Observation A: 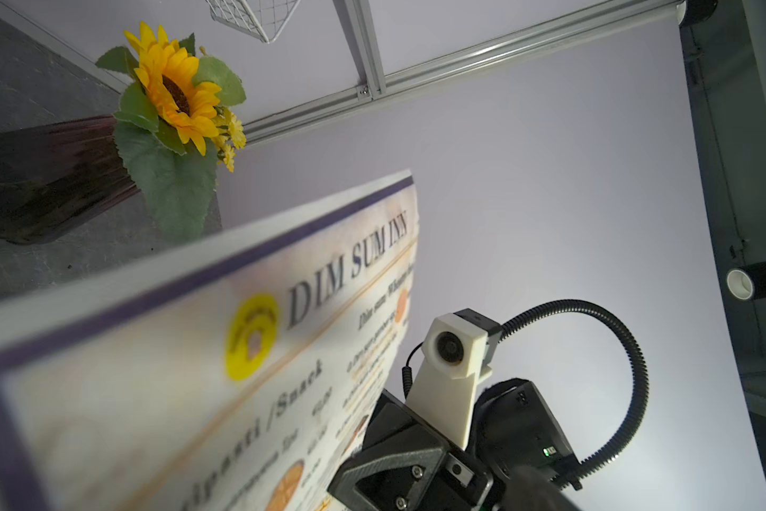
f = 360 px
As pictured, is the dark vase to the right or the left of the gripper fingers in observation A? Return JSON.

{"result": "left"}

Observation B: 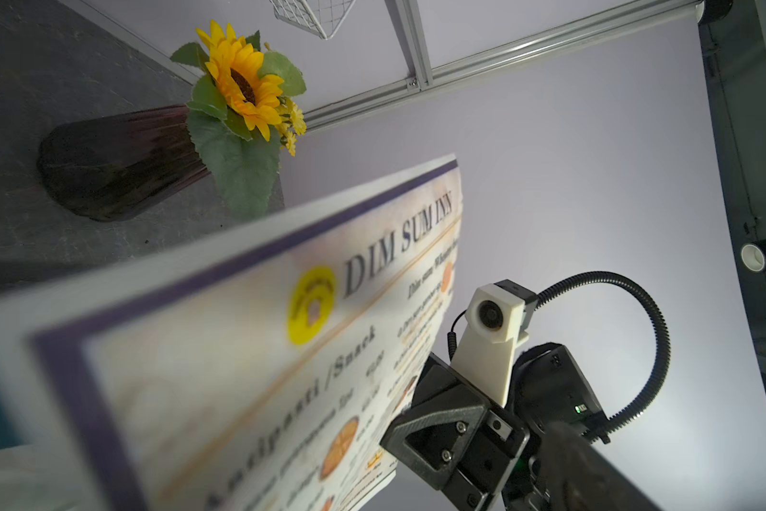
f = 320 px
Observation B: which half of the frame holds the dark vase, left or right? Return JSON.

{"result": "left"}

